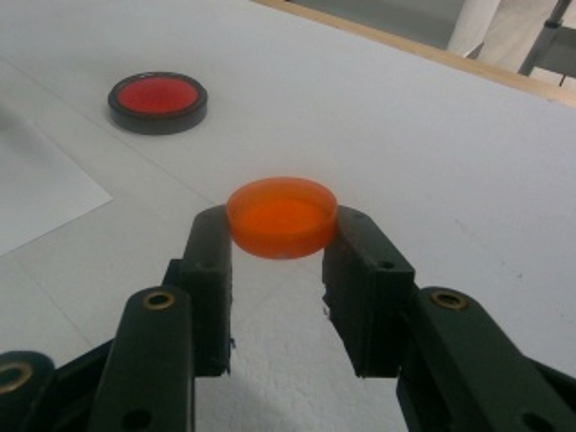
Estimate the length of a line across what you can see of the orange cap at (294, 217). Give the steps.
Actual span ≈ 2.7 cm
Edge pixels: (227, 217), (337, 217)
Span in the image = 337 - 227 = 110 px
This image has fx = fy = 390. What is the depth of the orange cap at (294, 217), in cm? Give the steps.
Depth = focal length · actual span / span in the image = 390 · 2.7 / 110 = 9.6 cm
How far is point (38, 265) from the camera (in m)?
0.179
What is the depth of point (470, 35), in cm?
160.2
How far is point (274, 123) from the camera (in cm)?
27.9
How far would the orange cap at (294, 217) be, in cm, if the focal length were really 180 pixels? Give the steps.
Depth = focal length · actual span / span in the image = 180 · 2.7 / 110 = 4.4 cm
